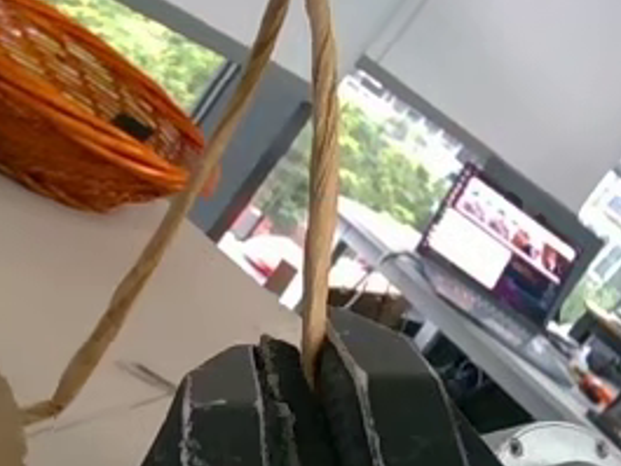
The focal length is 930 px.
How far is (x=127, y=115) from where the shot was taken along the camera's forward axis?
28.24 inches

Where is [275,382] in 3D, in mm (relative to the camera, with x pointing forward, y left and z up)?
(81, 3, -13)

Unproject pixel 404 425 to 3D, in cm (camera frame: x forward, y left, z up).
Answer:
(7.0, -0.7, -1.4)

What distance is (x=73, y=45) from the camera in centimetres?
72.3

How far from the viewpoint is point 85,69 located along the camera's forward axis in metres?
0.727

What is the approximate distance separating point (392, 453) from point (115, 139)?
1.666 feet

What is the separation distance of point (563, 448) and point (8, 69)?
1.331ft

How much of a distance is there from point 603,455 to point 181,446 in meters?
0.198

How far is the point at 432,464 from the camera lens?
0.067 m

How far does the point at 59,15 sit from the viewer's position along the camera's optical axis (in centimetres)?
71.4

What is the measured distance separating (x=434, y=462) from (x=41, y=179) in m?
0.549

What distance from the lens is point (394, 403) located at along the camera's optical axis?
7.2 centimetres

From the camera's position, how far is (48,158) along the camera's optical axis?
563 millimetres

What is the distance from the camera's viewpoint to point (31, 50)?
2.275 feet

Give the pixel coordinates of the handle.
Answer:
(324, 129)
